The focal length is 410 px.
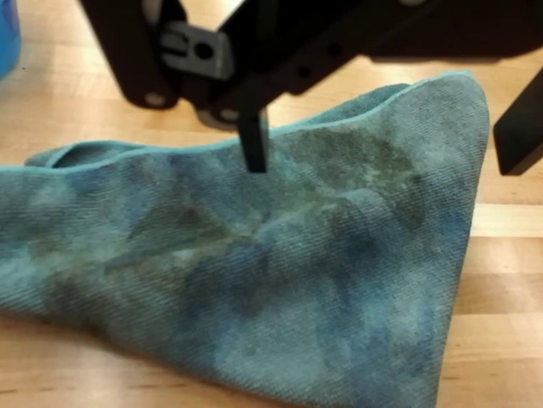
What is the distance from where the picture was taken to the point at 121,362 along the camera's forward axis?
6.38 inches

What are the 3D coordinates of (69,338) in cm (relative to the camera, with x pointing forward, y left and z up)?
(16.4, 7.8, -5.2)

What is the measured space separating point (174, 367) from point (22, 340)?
0.06m

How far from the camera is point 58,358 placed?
162mm

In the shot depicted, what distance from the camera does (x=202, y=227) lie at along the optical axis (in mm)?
174

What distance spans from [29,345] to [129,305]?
4.5cm

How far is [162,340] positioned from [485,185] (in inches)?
7.13

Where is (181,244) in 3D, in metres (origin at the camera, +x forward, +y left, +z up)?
(0.171, 0.036, -0.016)

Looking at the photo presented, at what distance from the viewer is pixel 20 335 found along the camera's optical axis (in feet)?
0.54

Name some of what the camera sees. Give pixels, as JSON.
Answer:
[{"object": "blue-green mottled cloth", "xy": [278, 254]}]

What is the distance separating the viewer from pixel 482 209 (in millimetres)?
215

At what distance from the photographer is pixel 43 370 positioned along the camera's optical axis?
16.0 cm

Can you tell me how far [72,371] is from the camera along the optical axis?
0.525ft

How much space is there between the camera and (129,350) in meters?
0.16
